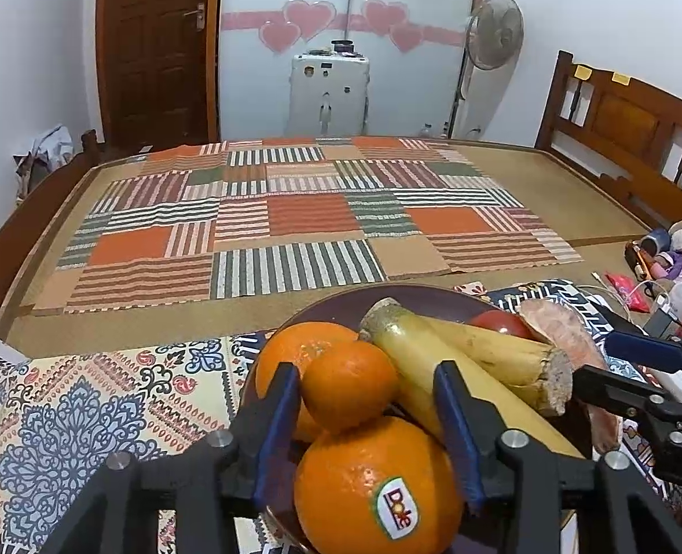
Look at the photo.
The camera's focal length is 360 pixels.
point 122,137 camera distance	2.13 metres
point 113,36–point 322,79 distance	1.69 metres
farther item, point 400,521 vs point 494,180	point 494,180
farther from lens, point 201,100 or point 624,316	point 201,100
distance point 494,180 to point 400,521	1.10 metres
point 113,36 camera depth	1.64 metres
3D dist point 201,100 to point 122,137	0.68 metres
